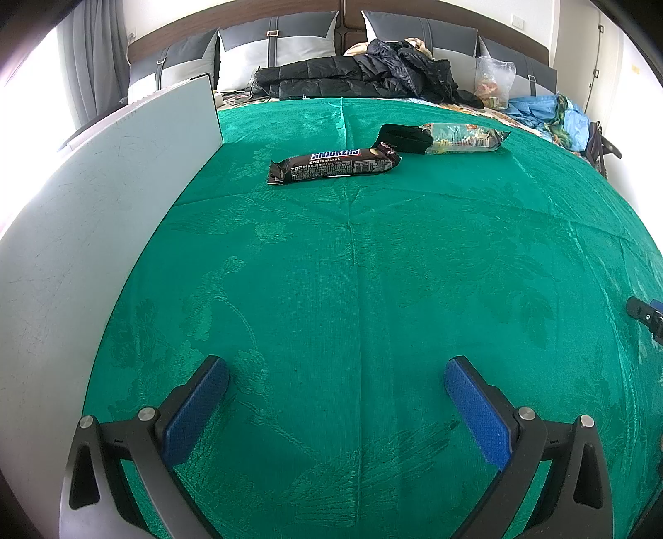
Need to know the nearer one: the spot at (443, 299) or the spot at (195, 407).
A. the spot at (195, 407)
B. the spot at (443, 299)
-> A. the spot at (195, 407)
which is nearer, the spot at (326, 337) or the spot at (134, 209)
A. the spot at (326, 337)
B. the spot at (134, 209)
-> A. the spot at (326, 337)
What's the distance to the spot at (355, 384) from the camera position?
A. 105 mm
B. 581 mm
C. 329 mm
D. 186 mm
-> A. 105 mm
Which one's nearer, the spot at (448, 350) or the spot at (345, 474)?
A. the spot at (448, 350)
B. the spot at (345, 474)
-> B. the spot at (345, 474)
